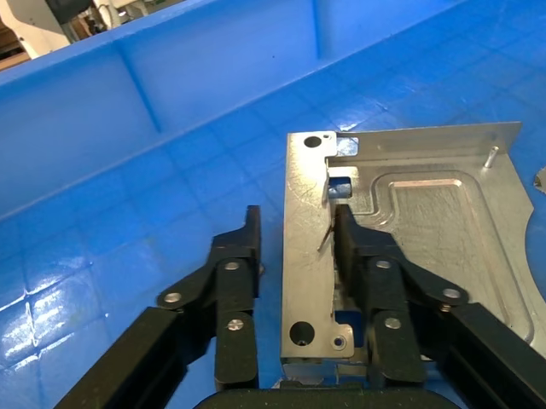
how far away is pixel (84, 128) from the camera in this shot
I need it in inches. 8.5
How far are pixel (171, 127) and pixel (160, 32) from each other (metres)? 0.063
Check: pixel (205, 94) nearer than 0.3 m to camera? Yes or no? Yes
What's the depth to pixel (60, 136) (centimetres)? 21.2
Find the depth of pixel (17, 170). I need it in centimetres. 21.3
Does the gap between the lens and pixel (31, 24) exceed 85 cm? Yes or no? Yes
